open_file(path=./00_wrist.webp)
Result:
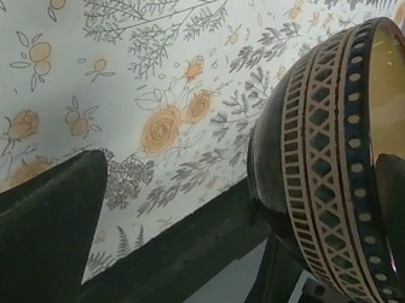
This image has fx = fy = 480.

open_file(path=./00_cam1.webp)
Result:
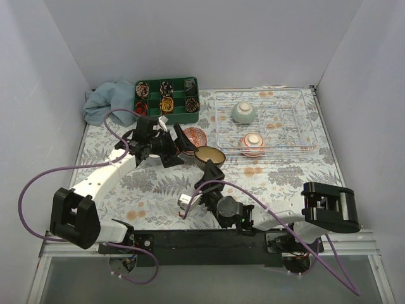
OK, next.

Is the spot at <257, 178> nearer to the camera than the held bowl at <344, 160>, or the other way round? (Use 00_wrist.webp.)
held bowl at <344, 160>
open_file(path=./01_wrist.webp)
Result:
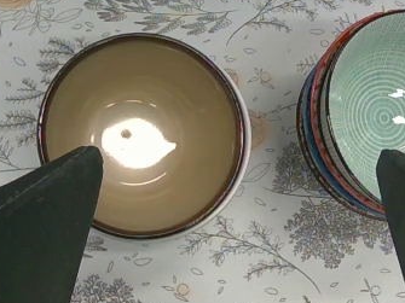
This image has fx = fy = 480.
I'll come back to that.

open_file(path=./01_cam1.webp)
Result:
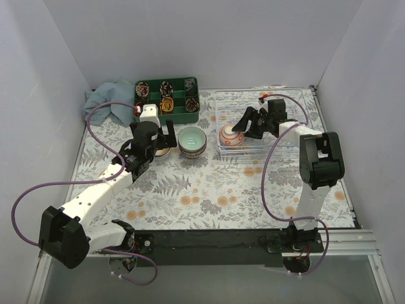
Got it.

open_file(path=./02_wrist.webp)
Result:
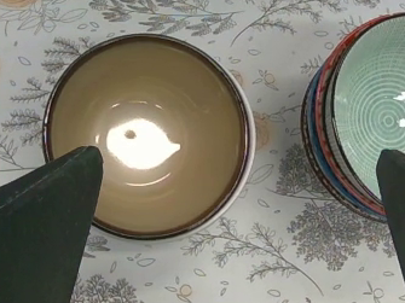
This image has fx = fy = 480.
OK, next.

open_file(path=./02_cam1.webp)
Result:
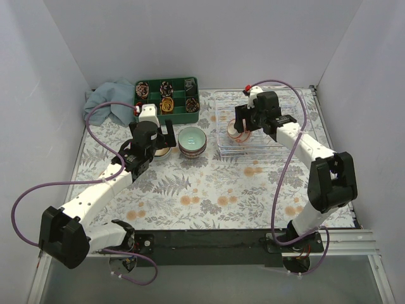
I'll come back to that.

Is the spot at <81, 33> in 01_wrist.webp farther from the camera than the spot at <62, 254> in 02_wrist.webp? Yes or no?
yes
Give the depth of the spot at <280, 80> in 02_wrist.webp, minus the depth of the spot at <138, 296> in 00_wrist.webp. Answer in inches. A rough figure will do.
-4
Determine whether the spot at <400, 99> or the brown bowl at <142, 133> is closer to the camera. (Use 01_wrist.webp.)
spot at <400, 99>
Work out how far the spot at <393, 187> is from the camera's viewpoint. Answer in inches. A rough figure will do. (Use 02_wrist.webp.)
5
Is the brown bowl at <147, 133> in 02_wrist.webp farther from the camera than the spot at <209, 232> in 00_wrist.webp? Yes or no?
no
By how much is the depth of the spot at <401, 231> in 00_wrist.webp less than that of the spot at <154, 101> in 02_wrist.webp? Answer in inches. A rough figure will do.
7
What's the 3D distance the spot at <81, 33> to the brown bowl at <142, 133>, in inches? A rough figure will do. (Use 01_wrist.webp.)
4
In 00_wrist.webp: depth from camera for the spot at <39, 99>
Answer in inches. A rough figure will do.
11
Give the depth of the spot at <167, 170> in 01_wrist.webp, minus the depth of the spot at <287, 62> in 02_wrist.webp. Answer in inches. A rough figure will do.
-2
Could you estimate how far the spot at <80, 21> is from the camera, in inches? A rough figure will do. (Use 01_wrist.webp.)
14
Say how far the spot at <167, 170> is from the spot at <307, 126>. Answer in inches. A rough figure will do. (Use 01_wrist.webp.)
4
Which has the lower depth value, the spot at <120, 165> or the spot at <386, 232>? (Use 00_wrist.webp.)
spot at <386, 232>
